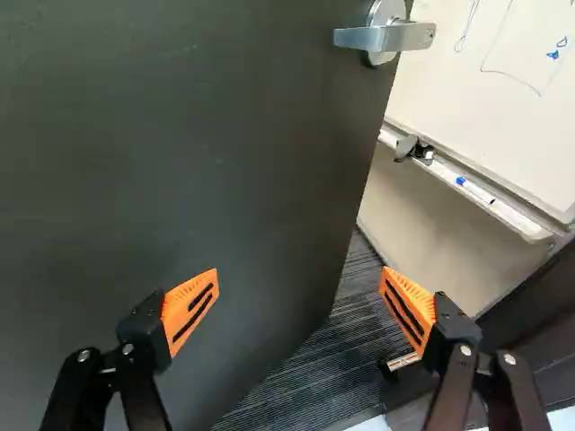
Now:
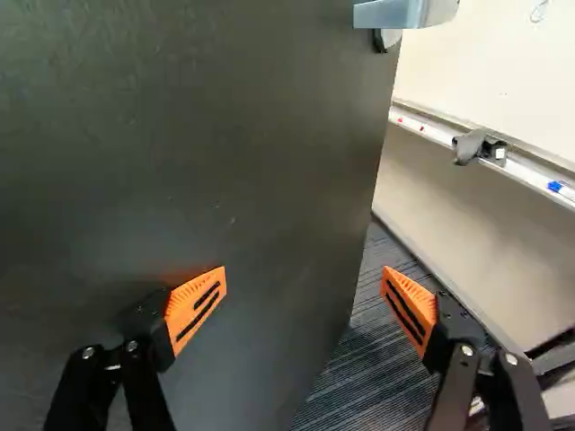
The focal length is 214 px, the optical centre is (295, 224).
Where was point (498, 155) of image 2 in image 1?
[427, 156]
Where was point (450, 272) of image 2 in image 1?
[402, 262]
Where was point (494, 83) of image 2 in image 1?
[428, 99]
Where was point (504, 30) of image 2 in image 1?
[437, 57]
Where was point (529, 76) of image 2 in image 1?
[450, 94]
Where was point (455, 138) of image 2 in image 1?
[397, 141]
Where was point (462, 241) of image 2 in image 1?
[411, 234]
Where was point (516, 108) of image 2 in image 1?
[441, 119]
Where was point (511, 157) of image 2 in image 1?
[437, 159]
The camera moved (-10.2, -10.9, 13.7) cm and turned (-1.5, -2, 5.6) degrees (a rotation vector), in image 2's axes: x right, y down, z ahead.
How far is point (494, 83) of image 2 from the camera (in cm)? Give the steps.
Same point in image 1: (428, 99)
Lens distortion: too large to triangulate
Depth ≈ 55.3 cm
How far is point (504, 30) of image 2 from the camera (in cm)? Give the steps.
Same point in image 1: (437, 57)
Lens distortion: too large to triangulate
Depth ≈ 50.1 cm
